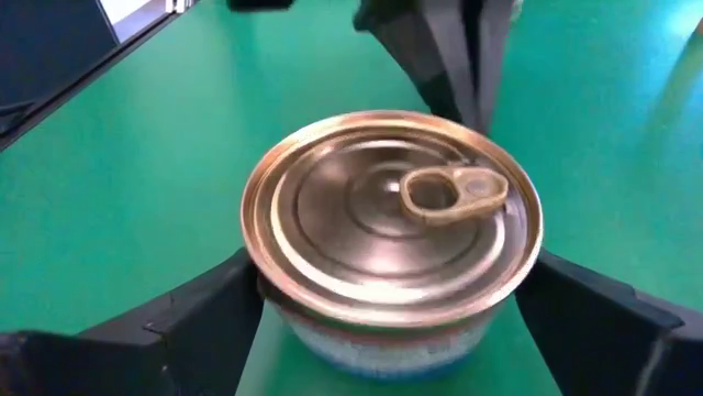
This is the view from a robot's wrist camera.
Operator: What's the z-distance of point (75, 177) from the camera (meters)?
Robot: Around 0.183 meters.
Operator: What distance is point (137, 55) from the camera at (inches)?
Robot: Its depth is about 11.5 inches.
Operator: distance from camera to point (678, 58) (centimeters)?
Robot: About 26.4 centimeters from the camera.
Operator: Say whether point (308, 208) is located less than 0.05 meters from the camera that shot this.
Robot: No
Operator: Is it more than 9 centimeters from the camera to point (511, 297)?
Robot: Yes
